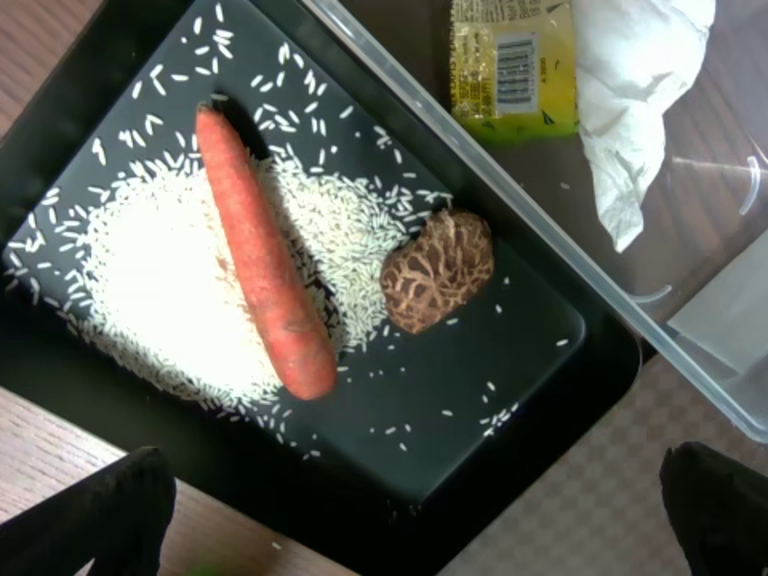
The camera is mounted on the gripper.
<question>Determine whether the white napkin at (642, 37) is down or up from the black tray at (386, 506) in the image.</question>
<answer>up</answer>
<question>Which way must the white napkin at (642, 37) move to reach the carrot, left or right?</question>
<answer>left</answer>
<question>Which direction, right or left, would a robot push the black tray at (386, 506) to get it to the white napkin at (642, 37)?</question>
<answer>right</answer>
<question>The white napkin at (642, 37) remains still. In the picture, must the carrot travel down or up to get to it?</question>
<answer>up</answer>
